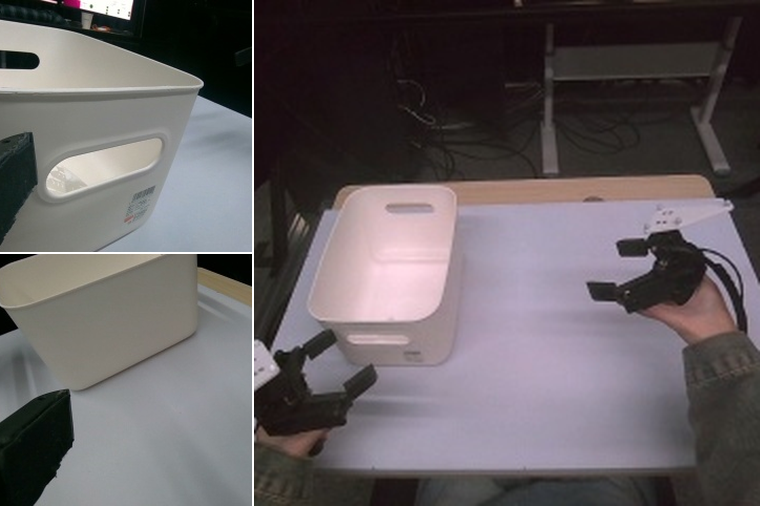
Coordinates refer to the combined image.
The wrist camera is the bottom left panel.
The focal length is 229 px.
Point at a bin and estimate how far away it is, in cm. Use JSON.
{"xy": [101, 317], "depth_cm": 27.7}
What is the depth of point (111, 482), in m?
0.241
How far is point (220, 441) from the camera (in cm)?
25.2
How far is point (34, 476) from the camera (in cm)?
6.6
